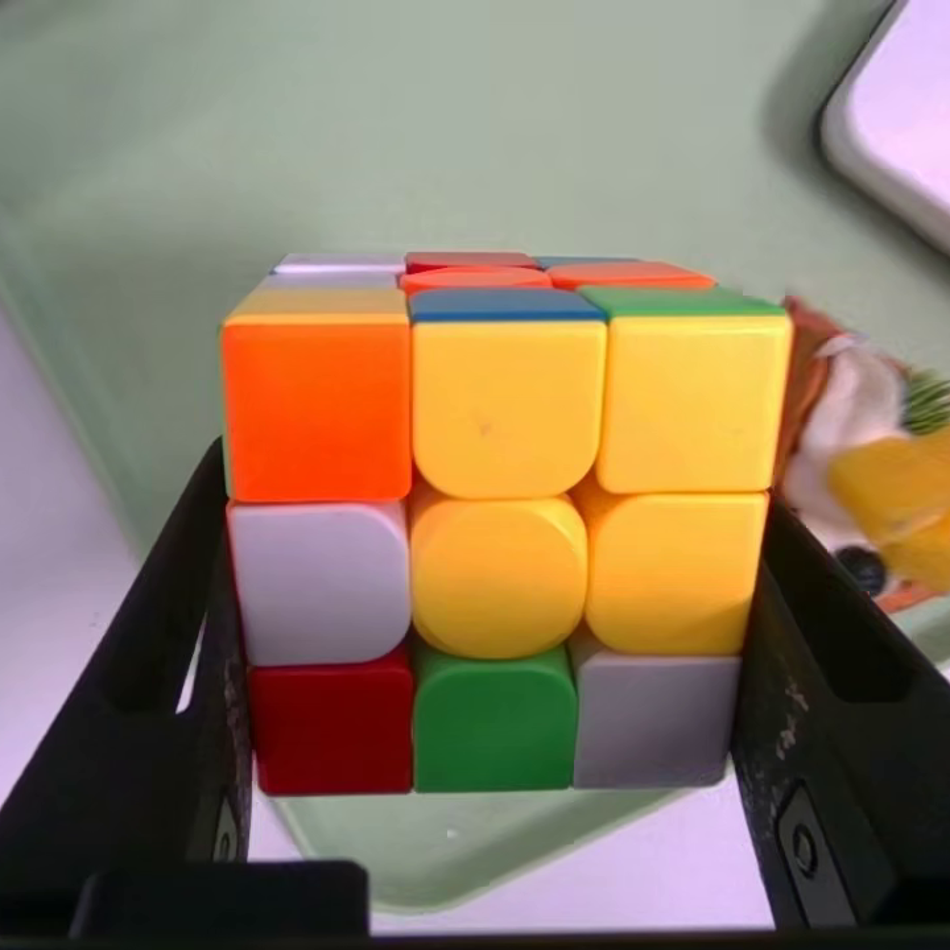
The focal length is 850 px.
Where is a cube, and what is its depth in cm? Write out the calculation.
Location: (504, 529)
Edge pixels: (411, 576), (587, 578)
Apparent size = sqrt((587 - 411)^2 + (578 - 576)^2) = 176 px
Real size: about 2.1 cm
Depth = focal length * real size / apparent size = 850 * 2.1 / 176 = 10.1 cm
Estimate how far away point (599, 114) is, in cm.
23.0
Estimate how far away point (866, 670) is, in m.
0.09
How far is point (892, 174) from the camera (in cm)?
21.1
